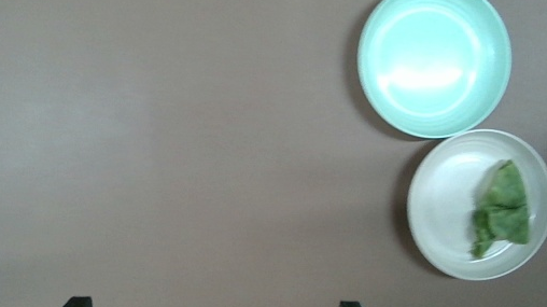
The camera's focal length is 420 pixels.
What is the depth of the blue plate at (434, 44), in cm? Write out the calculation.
Physical size: about 20.0 cm
Edge pixels: (359, 58), (510, 58)
Apparent size = 510 - 359 = 151 px
Distance = focal length * physical size / apparent size = 420 * 20.0 / 151 = 55.6 cm
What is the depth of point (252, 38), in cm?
53.3
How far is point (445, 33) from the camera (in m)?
0.545
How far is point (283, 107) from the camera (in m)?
0.540
